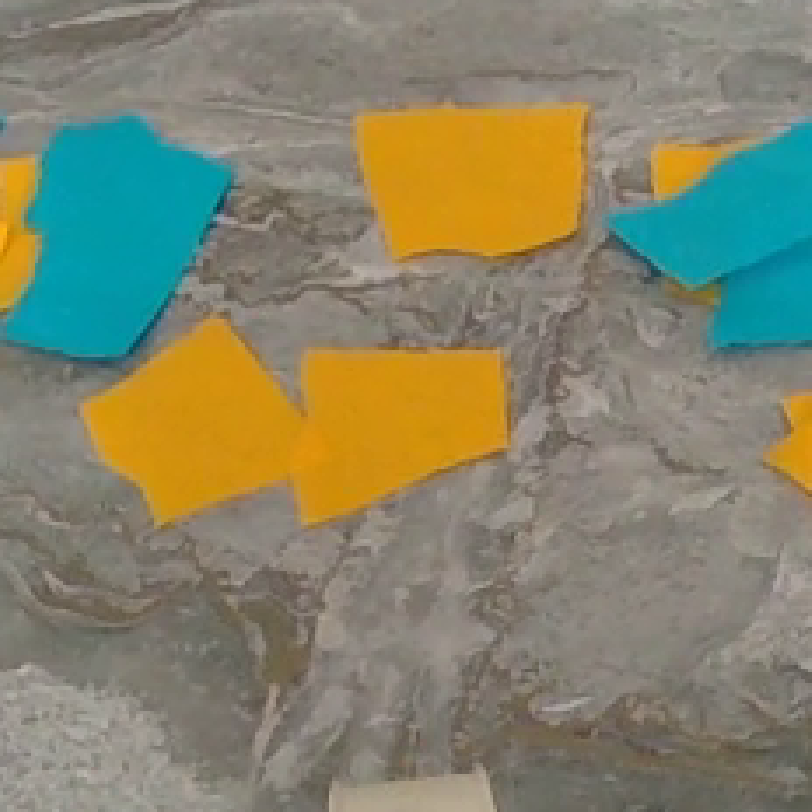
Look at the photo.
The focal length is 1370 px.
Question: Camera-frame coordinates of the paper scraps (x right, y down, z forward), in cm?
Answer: [-1.8, -0.4, 33.7]

